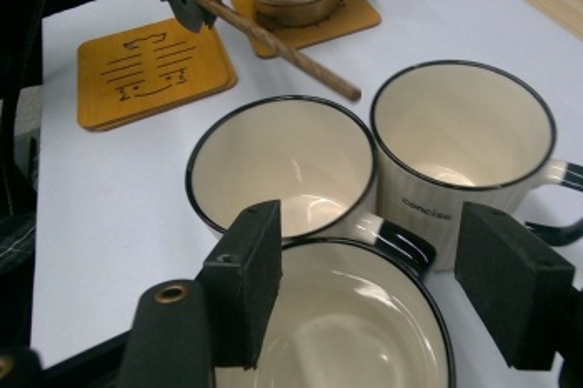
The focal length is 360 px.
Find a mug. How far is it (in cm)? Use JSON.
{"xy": [463, 124], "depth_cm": 22.1}
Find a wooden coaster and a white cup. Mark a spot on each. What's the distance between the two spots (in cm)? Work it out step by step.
Wooden coaster: pixel (152, 67), depth ≈ 36.1 cm
White cup: pixel (357, 345), depth ≈ 19.6 cm
Offset across the image ≈ 28.8 cm
Depth offset = 36.1 - 19.6 = 16.5 cm
Distance = √(offset across the image² + depth offset²) = √(28.8² + 16.5²) = 33.2 cm
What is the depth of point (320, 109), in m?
0.19
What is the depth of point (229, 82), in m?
0.34
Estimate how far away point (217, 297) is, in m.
0.07
